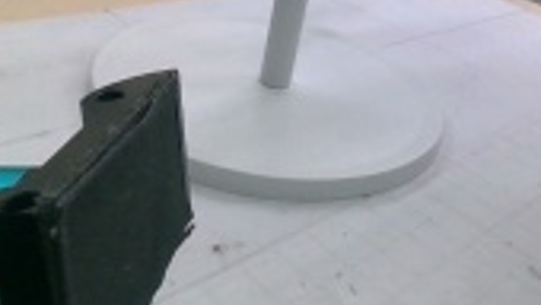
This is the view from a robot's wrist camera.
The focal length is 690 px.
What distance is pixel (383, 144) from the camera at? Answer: 37.5cm
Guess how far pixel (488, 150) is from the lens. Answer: 41.1cm
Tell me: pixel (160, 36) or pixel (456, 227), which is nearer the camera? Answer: pixel (456, 227)
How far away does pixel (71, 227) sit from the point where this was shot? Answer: 7.2cm
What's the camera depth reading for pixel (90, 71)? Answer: 42.6cm
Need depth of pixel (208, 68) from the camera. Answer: 42.6cm
